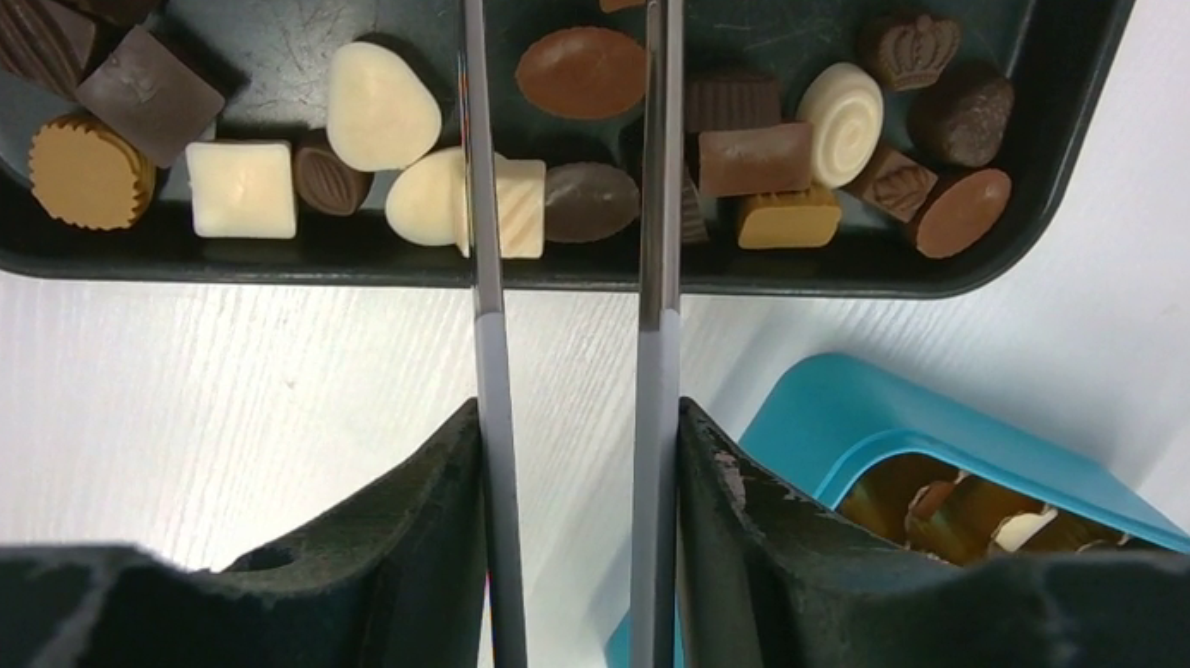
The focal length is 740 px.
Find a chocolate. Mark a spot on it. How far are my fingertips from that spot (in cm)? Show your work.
Where the fingertips would meet: pixel (580, 413), depth ≈ 14.9 cm
Chocolate: pixel (960, 112), depth ≈ 23.1 cm
Ahead = object depth − fingertip depth = 23.1 − 14.9 = 8.2 cm
Right of the fingertips ≈ 11.8 cm
Down from the fingertips ≈ -8.4 cm
Straight-line distance = √(ahead² + right² + down²) = √(8.2² + 11.8² + (-8.4)²) = 16.6 cm
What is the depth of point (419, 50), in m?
0.214
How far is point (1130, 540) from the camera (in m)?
0.285
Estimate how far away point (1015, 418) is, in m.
0.309
